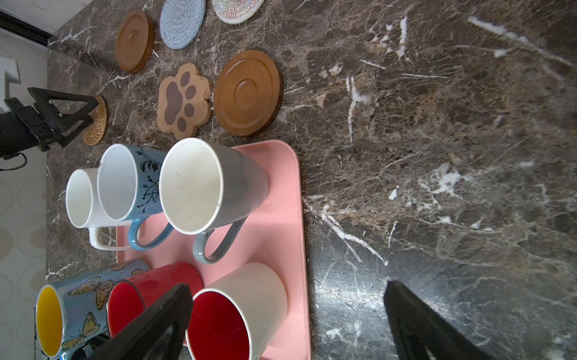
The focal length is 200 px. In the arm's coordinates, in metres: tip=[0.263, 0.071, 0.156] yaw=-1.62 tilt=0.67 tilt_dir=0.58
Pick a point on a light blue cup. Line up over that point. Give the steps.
Light blue cup: pixel (121, 188)
Going straight down, the gripper lands at: (341, 232)
Offset right in the image ≈ -0.260 m
Offset up in the image ≈ 0.049 m
Image right, in the arm's axes = (cos(yaw), sin(yaw)) = (cos(-1.62), sin(-1.62)) = (-0.049, -0.999)
Image up, in the arm's axes = (-sin(yaw), cos(yaw)) = (0.999, -0.049)
Move = offset right × image right + offset up × image up = -0.260 × (-0.049, -0.999) + 0.049 × (0.999, -0.049) = (0.062, 0.257) m
New position = tip + move = (0.263, 0.071) + (0.062, 0.257) = (0.325, 0.328) m
Distance to move = √(0.062² + 0.257²) = 0.264 m
Lined up already (within 0.02 m)? 0.264 ≥ 0.02, so no
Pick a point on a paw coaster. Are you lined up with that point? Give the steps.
Paw coaster: pixel (185, 89)
Going straight down, the gripper lands at: (341, 232)
Offset right in the image ≈ -0.244 m
Offset up in the image ≈ 0.201 m
Image right, in the arm's axes = (cos(yaw), sin(yaw)) = (cos(-1.62), sin(-1.62)) = (-0.049, -0.999)
Image up, in the arm's axes = (-sin(yaw), cos(yaw)) = (0.999, -0.049)
Move = offset right × image right + offset up × image up = -0.244 × (-0.049, -0.999) + 0.201 × (0.999, -0.049) = (0.213, 0.234) m
New position = tip + move = (0.263, 0.071) + (0.213, 0.234) = (0.476, 0.305) m
Distance to move = √(0.213² + 0.234²) = 0.316 m
Lined up (within 0.02 m)? 0.316 ≥ 0.02, so no
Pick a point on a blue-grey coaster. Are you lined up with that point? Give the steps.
Blue-grey coaster: pixel (183, 13)
Going straight down, the gripper lands at: (341, 232)
Offset right in the image ≈ -0.250 m
Offset up in the image ≈ 0.324 m
Image right, in the arm's axes = (cos(yaw), sin(yaw)) = (cos(-1.62), sin(-1.62)) = (-0.049, -0.999)
Image up, in the arm's axes = (-sin(yaw), cos(yaw)) = (0.999, -0.049)
Move = offset right × image right + offset up × image up = -0.250 × (-0.049, -0.999) + 0.324 × (0.999, -0.049) = (0.336, 0.234) m
New position = tip + move = (0.263, 0.071) + (0.336, 0.234) = (0.599, 0.305) m
Distance to move = √(0.336² + 0.234²) = 0.409 m
Lined up (within 0.02 m)? 0.409 ≥ 0.02, so no
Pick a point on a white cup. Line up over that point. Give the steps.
White cup: pixel (87, 215)
Going straight down, the gripper lands at: (341, 232)
Offset right in the image ≈ -0.361 m
Offset up in the image ≈ 0.012 m
Image right, in the arm's axes = (cos(yaw), sin(yaw)) = (cos(-1.62), sin(-1.62)) = (-0.049, -0.999)
Image up, in the arm's axes = (-sin(yaw), cos(yaw)) = (0.999, -0.049)
Move = offset right × image right + offset up × image up = -0.361 × (-0.049, -0.999) + 0.012 × (0.999, -0.049) = (0.030, 0.360) m
New position = tip + move = (0.263, 0.071) + (0.030, 0.360) = (0.293, 0.431) m
Distance to move = √(0.030² + 0.360²) = 0.361 m
Lined up already (within 0.02 m)? 0.361 ≥ 0.02, so no
